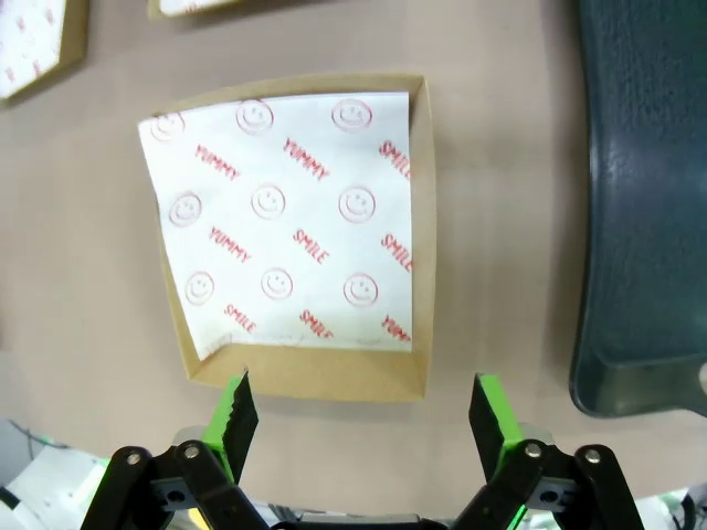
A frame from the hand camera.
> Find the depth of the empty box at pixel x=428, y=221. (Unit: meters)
0.178 meters.
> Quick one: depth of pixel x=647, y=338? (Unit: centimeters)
17.8 centimeters.
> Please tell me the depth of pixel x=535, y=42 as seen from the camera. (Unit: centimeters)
15.5 centimeters.
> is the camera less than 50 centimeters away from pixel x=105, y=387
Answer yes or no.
Yes.
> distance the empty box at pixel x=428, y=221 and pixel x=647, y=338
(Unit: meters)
0.141 meters.
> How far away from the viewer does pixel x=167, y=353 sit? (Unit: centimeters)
24.1 centimeters.
